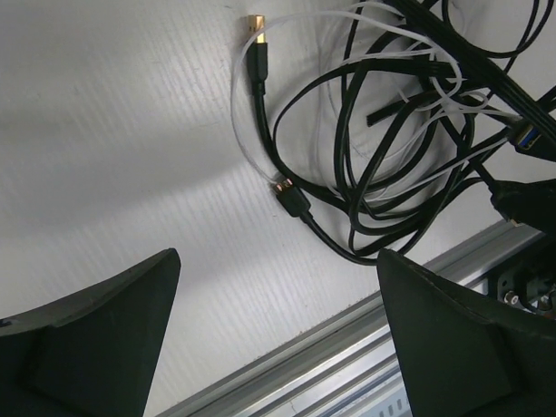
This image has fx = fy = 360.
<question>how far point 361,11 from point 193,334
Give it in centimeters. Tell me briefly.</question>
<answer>The segment joining point 361,11 and point 193,334 has a length of 23 cm.</answer>
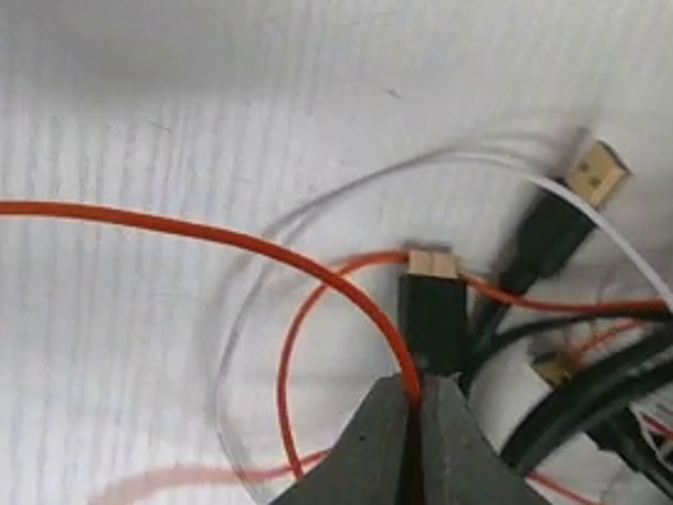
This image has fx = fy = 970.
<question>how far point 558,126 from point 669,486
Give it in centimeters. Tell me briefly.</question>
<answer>The segment joining point 558,126 and point 669,486 has a length of 10 cm.</answer>
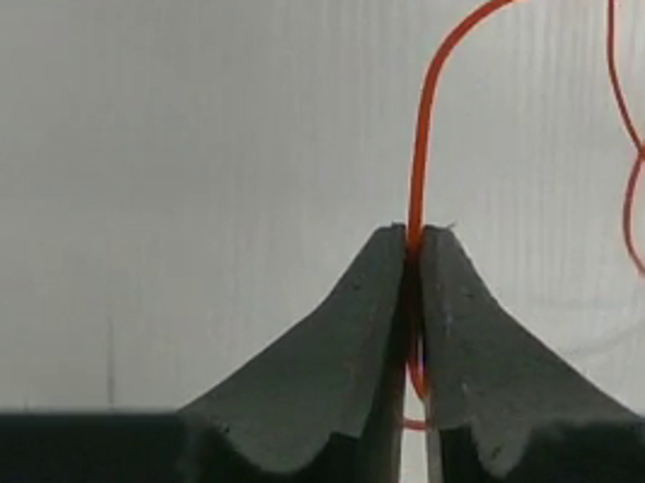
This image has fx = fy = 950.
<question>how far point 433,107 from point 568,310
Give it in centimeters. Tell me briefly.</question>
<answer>The segment joining point 433,107 and point 568,310 has a length of 9 cm.</answer>
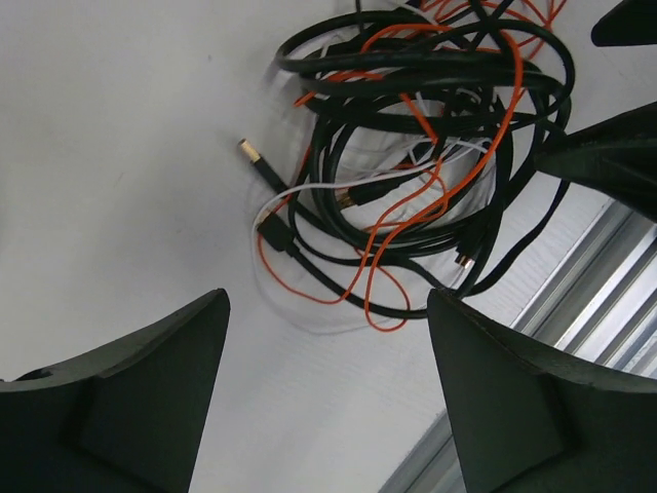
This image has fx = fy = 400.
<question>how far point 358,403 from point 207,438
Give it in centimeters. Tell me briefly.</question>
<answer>The segment joining point 358,403 and point 207,438 has a length of 11 cm.</answer>
